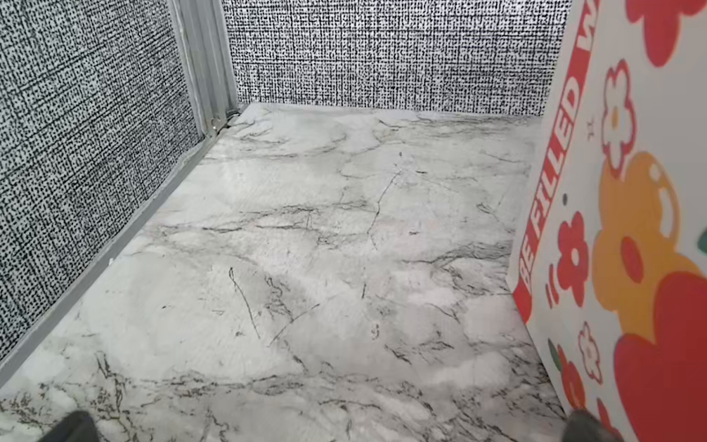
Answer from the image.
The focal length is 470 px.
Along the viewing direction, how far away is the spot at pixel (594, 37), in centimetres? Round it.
17 cm
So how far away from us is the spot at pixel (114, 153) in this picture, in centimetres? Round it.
40 cm
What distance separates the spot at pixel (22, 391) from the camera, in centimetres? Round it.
24 cm
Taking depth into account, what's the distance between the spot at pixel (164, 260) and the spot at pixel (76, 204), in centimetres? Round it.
12 cm
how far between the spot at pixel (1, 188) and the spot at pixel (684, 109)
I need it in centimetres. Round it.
37 cm
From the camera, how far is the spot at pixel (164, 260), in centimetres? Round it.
31 cm
